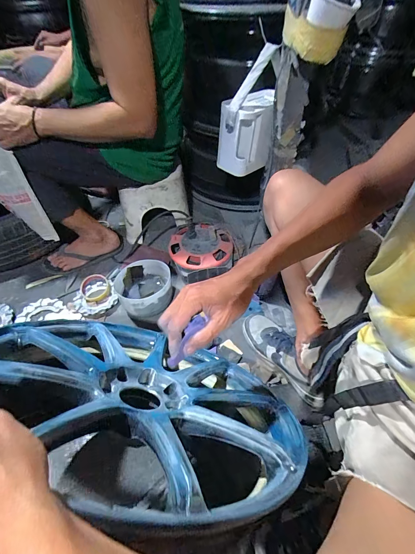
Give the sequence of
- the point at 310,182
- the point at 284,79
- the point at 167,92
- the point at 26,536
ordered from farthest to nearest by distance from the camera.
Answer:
the point at 167,92
the point at 284,79
the point at 310,182
the point at 26,536

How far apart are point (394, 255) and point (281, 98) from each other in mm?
463

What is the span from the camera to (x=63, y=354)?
15.57 inches

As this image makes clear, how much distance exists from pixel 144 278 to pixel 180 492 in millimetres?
690

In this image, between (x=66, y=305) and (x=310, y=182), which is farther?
(x=66, y=305)

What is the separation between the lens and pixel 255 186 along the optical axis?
106.1 centimetres

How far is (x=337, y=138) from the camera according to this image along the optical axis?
1.34 meters

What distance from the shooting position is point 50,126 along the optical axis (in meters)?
0.60

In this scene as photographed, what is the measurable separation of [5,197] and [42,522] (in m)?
0.80

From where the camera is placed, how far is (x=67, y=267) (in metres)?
0.90

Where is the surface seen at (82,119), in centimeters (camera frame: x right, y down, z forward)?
(-26.7, -33.7, 59.7)

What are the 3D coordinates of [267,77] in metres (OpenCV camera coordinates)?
(0.134, -0.447, 0.626)

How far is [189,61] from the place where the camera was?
0.66 metres

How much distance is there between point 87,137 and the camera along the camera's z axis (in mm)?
637

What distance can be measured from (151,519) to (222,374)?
0.36 metres

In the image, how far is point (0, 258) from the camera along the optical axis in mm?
860

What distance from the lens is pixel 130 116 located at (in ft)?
1.99

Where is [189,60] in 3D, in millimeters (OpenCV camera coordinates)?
(-43, -510, 657)

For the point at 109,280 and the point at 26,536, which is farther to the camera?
the point at 109,280

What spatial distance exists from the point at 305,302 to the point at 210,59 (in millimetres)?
639

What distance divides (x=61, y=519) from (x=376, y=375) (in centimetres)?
34.9

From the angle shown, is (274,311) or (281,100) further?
(274,311)

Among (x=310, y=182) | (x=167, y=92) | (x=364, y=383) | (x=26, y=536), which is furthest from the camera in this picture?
(x=167, y=92)
